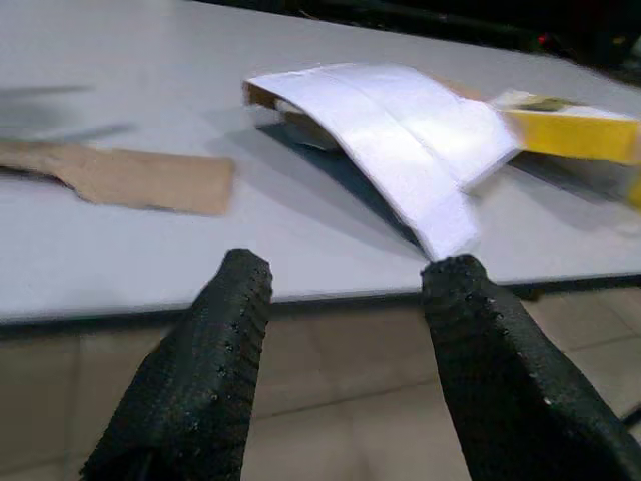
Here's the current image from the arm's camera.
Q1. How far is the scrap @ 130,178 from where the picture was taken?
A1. The scrap @ 130,178 sits about 0.229 m away.

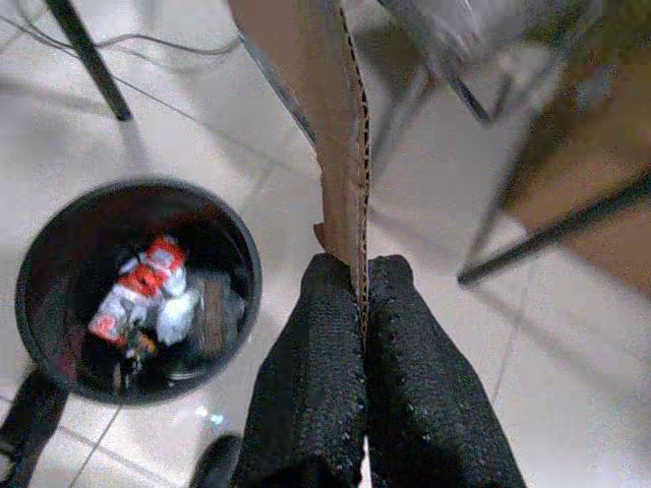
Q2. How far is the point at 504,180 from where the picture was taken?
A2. The point at 504,180 sits about 0.830 m away.

